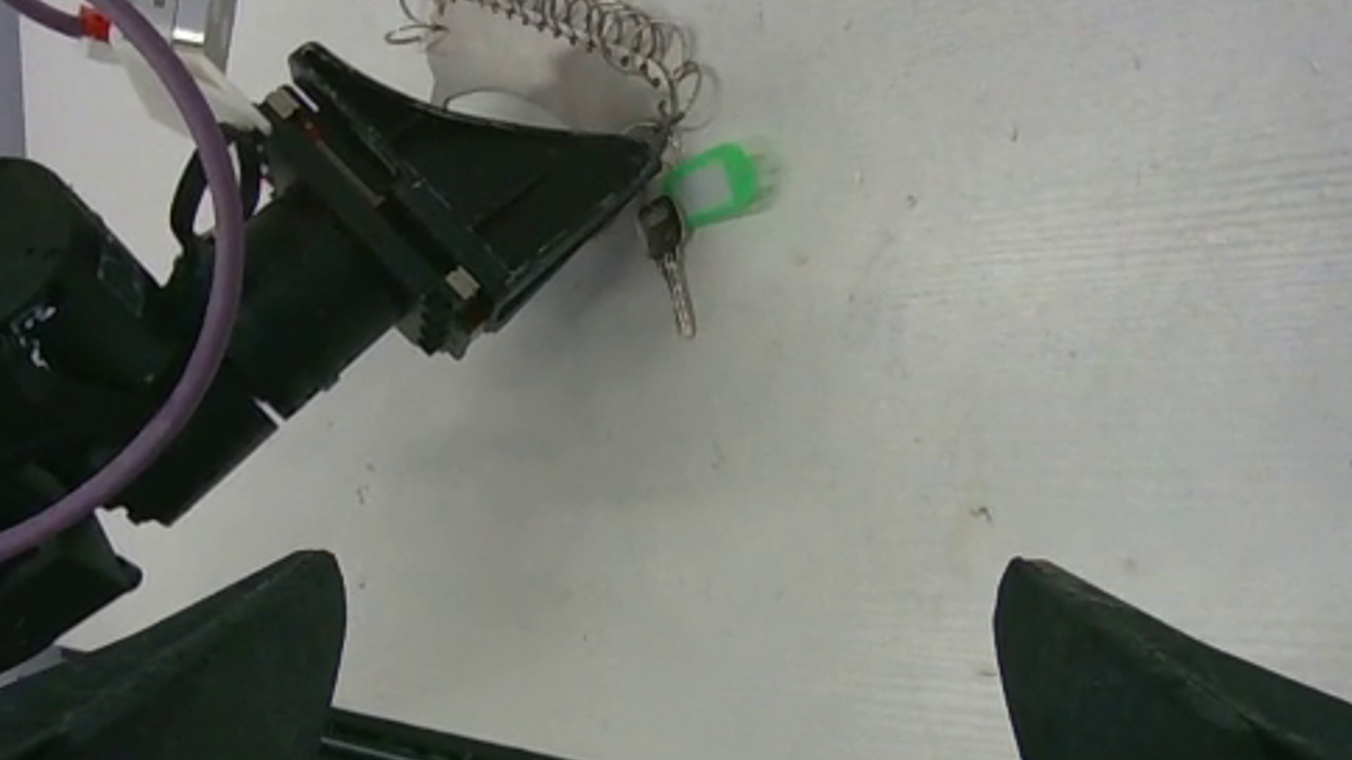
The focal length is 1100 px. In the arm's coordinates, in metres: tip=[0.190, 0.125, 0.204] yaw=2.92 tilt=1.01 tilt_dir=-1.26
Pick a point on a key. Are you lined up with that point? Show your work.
Key: pixel (660, 222)
Where the gripper would land, going straight down: (1132, 473)
Offset right in the image ≈ -0.168 m
Offset up in the image ≈ 0.084 m
Image right, in the arm's axes = (cos(yaw), sin(yaw)) = (cos(2.92), sin(2.92)) = (-0.976, 0.220)
Image up, in the arm's axes = (-sin(yaw), cos(yaw)) = (-0.220, -0.976)
Move = offset right * image right + offset up * image up = -0.168 * (-0.976, 0.220) + 0.084 * (-0.220, -0.976) = (0.145, -0.119) m
Goal = tip + move = (0.190, 0.125) + (0.145, -0.119) = (0.335, 0.006) m
Distance to move = sqrt(0.145^2 + (-0.119)^2) = 0.188 m
Lined up (within 0.02 m)? 0.188 >= 0.02, so no
